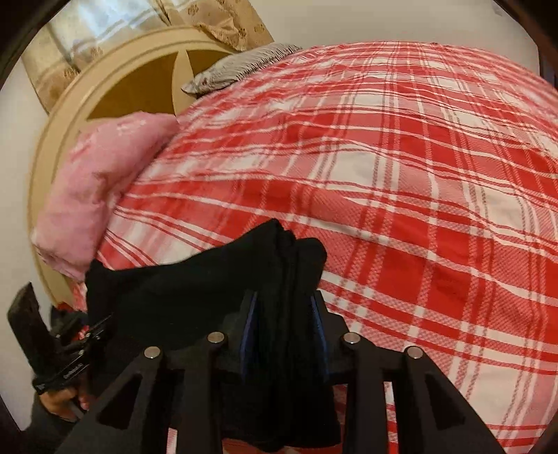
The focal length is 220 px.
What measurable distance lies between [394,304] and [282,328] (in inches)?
2.87

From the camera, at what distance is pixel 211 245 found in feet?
0.709

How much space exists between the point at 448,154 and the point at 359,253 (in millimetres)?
153

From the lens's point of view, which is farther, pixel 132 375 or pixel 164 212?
pixel 164 212

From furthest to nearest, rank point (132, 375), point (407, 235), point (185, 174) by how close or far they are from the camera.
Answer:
point (185, 174)
point (407, 235)
point (132, 375)

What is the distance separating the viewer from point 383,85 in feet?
0.893

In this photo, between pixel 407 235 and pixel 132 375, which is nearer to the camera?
pixel 132 375

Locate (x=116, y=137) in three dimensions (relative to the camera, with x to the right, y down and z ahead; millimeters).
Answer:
(-433, -271, 388)

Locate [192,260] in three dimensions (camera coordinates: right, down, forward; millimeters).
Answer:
(-91, 21, 207)

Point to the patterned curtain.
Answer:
(216,20)

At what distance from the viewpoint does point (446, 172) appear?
0.494 ft

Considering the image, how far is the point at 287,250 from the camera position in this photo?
0.157 metres

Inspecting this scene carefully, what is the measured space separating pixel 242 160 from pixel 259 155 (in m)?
0.026

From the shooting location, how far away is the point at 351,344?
0.070m

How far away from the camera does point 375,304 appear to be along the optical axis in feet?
0.412

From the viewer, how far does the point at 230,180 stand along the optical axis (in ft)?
0.878

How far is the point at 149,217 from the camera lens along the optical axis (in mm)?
323

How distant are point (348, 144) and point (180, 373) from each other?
0.245 m
